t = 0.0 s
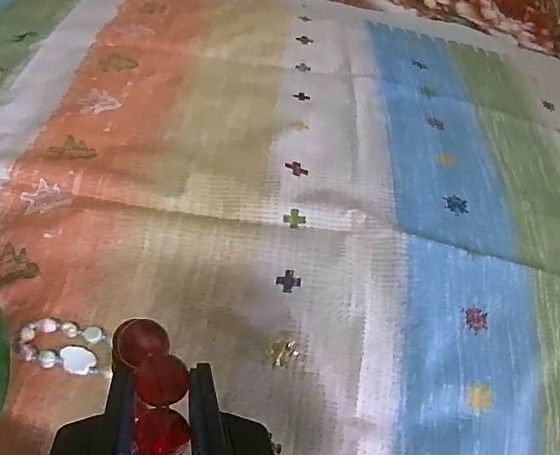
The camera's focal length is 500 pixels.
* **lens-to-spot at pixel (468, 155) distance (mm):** 463
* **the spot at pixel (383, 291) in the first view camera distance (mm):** 336
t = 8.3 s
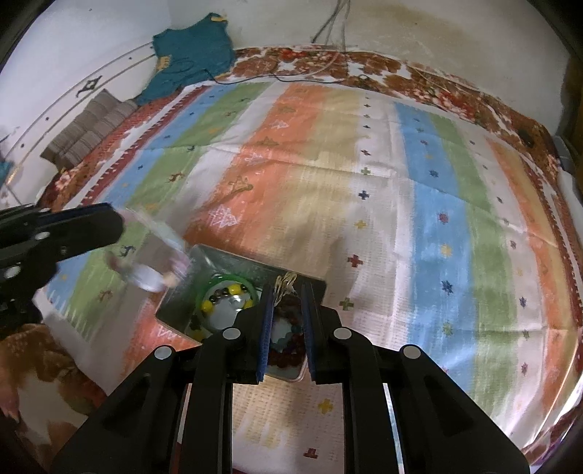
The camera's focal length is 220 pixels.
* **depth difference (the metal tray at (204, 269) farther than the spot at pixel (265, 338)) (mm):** 160
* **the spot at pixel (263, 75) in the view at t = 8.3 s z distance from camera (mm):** 636
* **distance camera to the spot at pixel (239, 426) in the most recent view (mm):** 157
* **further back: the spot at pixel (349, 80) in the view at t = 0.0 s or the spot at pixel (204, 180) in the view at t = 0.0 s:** spot at pixel (349, 80) in the view at t = 0.0 s
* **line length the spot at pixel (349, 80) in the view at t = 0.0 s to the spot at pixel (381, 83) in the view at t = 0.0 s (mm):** 38
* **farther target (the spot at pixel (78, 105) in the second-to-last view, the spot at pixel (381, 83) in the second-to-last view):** spot at pixel (381, 83) in the second-to-last view
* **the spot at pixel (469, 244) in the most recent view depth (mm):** 273
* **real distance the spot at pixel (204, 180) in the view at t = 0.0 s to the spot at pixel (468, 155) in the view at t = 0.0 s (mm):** 261
